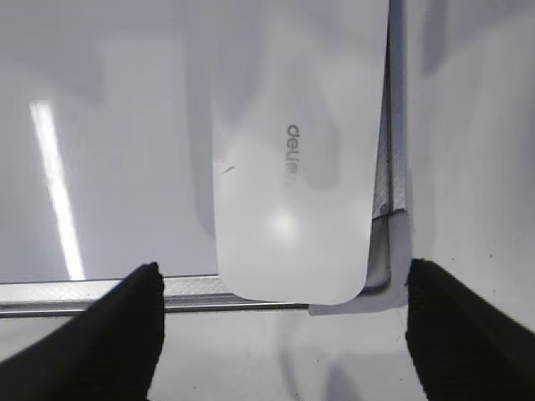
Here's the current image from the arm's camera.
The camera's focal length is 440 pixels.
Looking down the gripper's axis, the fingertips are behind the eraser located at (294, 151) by 0.06 m.
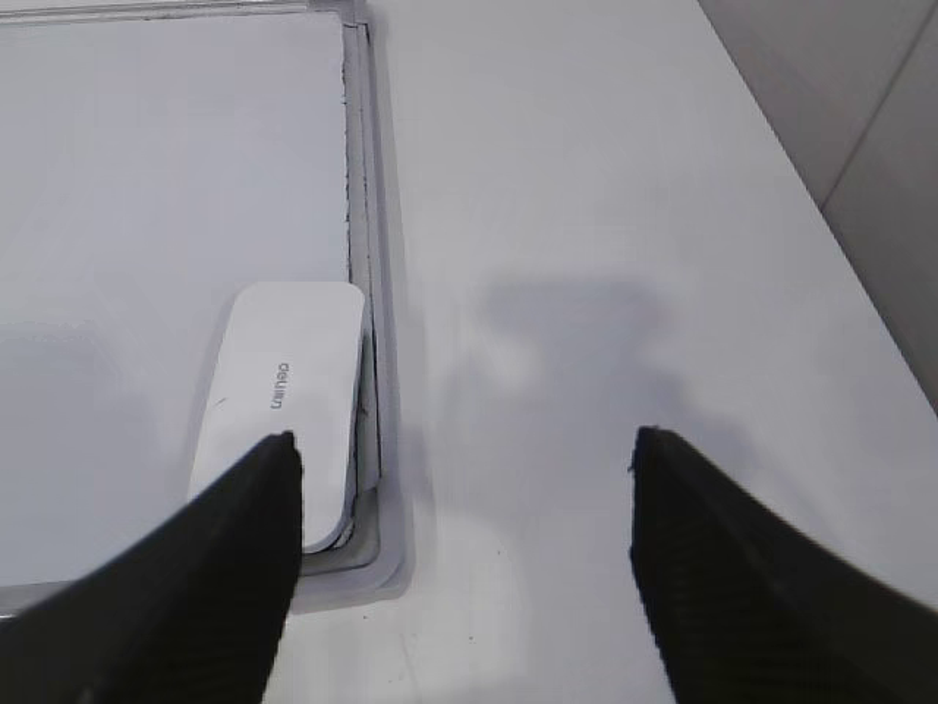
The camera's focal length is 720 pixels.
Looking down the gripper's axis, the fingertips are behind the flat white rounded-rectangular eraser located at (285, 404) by 0.18 m.
